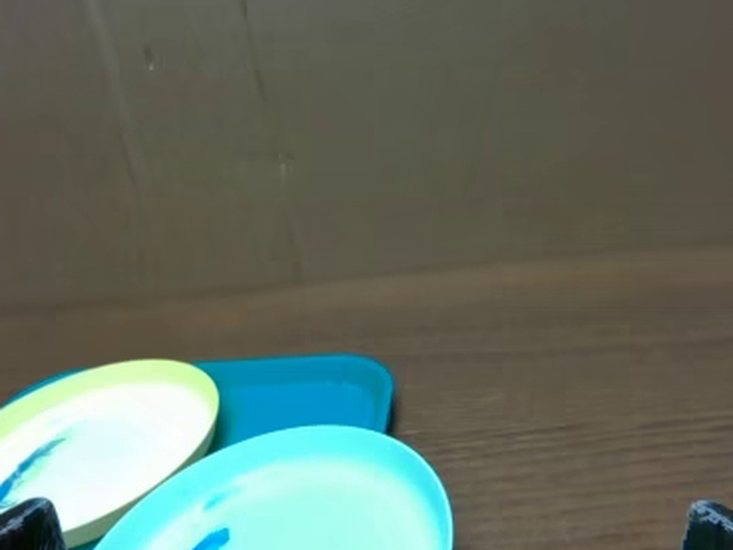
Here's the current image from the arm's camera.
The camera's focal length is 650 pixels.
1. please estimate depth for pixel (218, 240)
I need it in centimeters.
Looks like 64.0 centimeters.
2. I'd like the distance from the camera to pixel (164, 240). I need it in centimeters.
Maybe 64.8 centimeters.
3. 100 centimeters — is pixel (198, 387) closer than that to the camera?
Yep.
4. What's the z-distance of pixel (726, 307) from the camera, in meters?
The camera is 0.472 meters from pixel (726, 307).
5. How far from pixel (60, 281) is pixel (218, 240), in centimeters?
Around 18.8 centimeters, point to point.
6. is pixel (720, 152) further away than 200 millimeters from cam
Yep.
